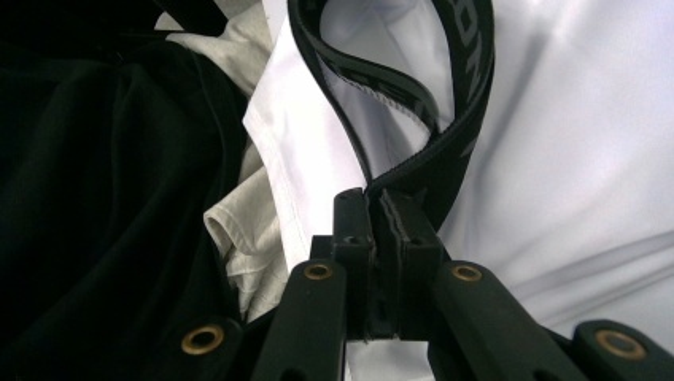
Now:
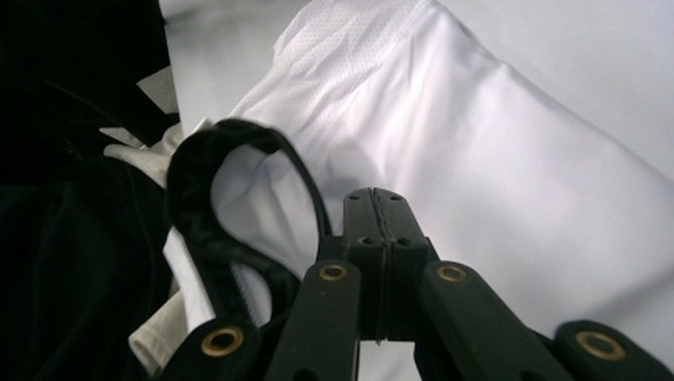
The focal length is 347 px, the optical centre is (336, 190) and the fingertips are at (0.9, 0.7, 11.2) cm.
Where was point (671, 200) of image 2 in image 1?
out of view
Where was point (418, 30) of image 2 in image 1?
out of view
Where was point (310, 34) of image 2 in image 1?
out of view
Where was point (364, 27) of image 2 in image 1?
out of view
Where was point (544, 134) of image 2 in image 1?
out of view
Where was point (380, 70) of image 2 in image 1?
out of view
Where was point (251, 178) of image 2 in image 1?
[364, 19]
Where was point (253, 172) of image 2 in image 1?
[365, 11]
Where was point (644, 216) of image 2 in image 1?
out of view
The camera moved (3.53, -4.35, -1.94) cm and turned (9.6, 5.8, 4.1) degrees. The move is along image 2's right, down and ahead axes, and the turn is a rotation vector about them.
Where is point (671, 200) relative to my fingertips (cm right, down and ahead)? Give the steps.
In image 1: out of view, so can't triangulate
Estimated depth ≈ 11.9 cm
Right of the camera = (x - centre x) × depth / focal length = (671 - 336) × 11.9 / 347 = 11.5 cm
Down from the camera = (y - centre y) × depth / focal length = (200 - 190) × 11.9 / 347 = 0.3 cm
Offset = (right, down, depth) - fingertips = (11.5, 0.3, 11.9) - (0.9, 0.7, 11.2) = (10.6, -0.4, 0.7) cm
If I closed now, would that point be between the fingertips? no
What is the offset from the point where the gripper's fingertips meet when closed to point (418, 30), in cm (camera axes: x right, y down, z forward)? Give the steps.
In image 1: out of view, so can't triangulate
Estimated depth ≈ 18.0 cm
Right of the camera = (x - centre x) × depth / focal length = (418 - 336) × 18.0 / 347 = 4.3 cm
Down from the camera = (y - centre y) × depth / focal length = (30 - 190) × 18.0 / 347 = -8.3 cm
Offset = (right, down, depth) - fingertips = (4.3, -8.3, 18.0) - (0.9, 0.7, 11.2) = (3.4, -9.0, 6.8) cm
If I closed now, would that point be between the fingertips? no
